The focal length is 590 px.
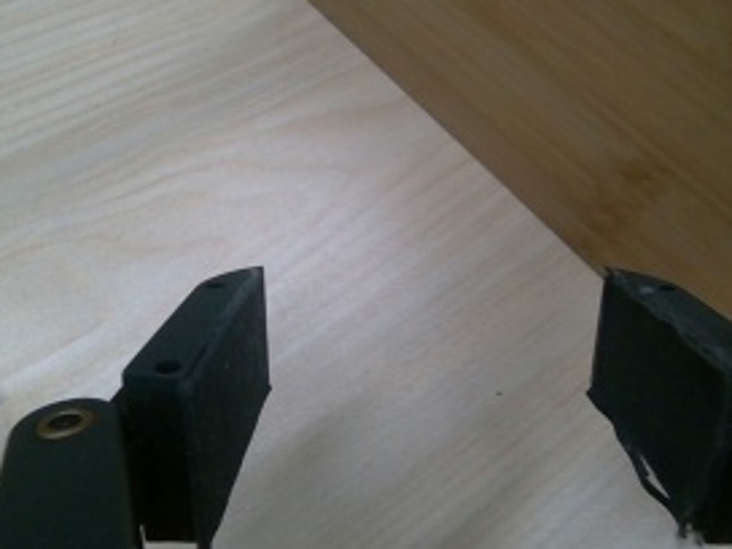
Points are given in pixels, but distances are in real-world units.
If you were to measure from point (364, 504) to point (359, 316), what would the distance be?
4.1 cm

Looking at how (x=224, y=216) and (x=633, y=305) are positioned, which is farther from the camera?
(x=224, y=216)

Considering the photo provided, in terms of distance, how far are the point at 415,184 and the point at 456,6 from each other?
0.144 feet

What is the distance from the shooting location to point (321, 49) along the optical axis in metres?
0.182

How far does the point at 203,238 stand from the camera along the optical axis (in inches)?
5.73

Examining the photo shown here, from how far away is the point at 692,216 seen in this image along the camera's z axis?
0.364 feet

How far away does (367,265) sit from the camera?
143 millimetres

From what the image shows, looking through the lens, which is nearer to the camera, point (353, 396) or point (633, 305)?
point (633, 305)

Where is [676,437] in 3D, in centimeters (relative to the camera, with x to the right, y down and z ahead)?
(4.1, 2.2, 7.6)

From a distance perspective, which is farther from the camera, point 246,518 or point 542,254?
point 542,254

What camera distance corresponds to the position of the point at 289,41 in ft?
0.603

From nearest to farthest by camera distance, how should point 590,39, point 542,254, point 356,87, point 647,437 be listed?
point 647,437 < point 590,39 < point 542,254 < point 356,87

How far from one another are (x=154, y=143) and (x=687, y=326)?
0.138m

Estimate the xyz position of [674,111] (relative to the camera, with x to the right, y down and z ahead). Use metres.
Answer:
(0.055, -0.029, 0.103)

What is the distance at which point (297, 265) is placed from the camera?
142 millimetres

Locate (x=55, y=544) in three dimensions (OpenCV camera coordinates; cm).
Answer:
(-2.7, 2.3, 5.1)

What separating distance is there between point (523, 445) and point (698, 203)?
2.32 inches

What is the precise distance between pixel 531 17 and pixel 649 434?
0.085 metres

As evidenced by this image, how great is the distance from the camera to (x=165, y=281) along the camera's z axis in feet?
0.457

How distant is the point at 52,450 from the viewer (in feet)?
0.204

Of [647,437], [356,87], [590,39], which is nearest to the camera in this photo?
[647,437]

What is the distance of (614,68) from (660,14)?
14 millimetres

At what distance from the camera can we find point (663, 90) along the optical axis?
0.103m
